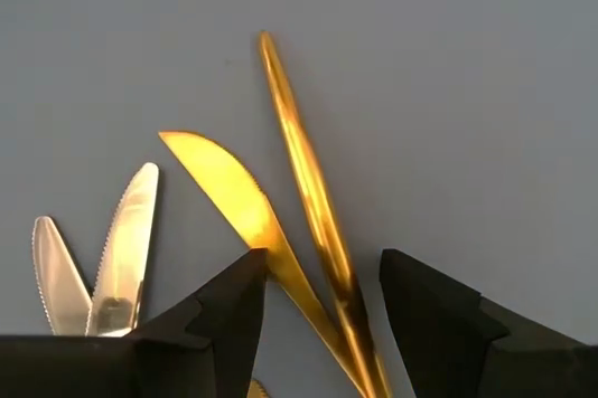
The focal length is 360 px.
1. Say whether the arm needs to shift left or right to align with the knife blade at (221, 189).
Confirmed: left.
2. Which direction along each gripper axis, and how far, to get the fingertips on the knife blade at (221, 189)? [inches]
It's 1.2 in to the left, 0.8 in up and 0.3 in forward.
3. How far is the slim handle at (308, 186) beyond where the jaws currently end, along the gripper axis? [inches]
About 0.2 in along the axis.
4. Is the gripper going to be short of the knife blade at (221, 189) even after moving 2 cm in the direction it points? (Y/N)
N
